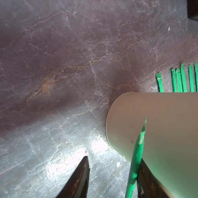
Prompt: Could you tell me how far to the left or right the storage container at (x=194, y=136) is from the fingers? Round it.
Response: Right 2 inches.

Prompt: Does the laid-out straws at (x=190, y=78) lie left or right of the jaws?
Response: Right.

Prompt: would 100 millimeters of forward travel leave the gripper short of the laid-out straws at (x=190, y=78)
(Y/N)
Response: Y.

